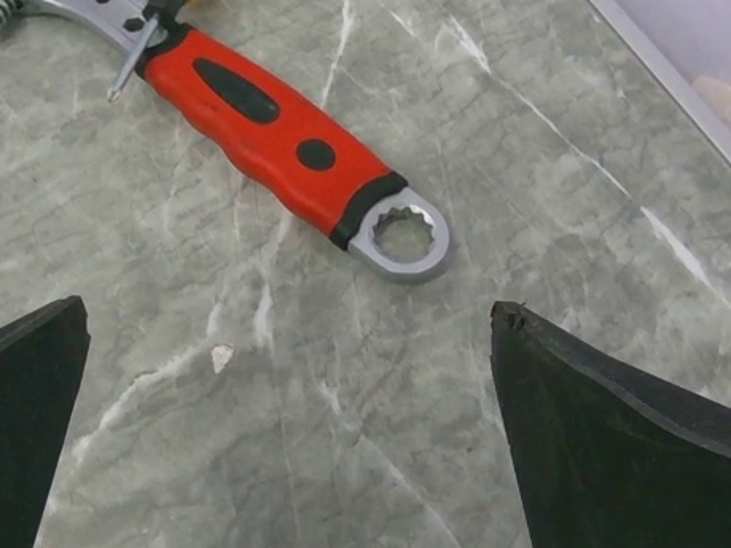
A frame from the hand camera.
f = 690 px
The spot at x=387, y=454 is at a depth of 8.2 in.
Along the camera's viewing axis, the spot at x=633, y=90 is 10.9 in out.
Relative to the camera, the spot at x=636, y=265 sits at a depth of 9.5 in.
Of the spot at x=281, y=411 and the spot at x=652, y=450, the one sitting further away is the spot at x=281, y=411.
The z-distance from the camera to the spot at x=99, y=518 is 7.5 in.
As far as I can tell, the spot at x=147, y=168 is 9.6 in from the camera.
